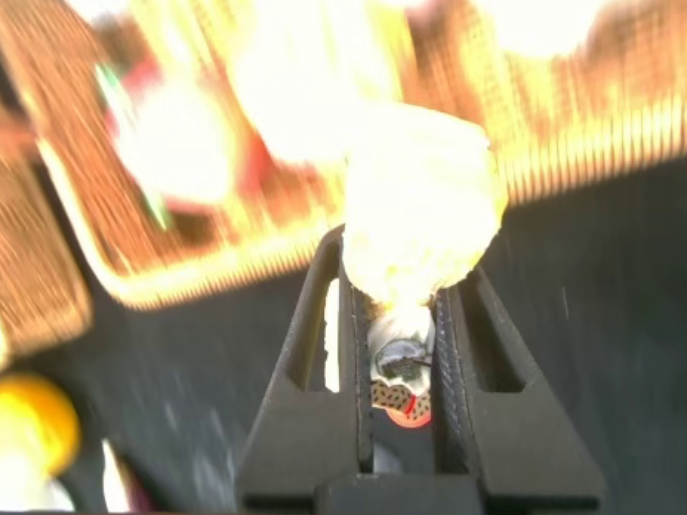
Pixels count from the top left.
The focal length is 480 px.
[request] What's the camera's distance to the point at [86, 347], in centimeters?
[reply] 36.2 cm
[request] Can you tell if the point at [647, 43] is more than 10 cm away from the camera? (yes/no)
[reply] yes
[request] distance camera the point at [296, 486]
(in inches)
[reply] 2.6 in
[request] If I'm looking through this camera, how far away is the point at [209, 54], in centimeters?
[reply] 26.6 cm
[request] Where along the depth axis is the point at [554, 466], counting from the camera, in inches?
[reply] 2.6 in
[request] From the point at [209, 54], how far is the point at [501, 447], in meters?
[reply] 0.261 m
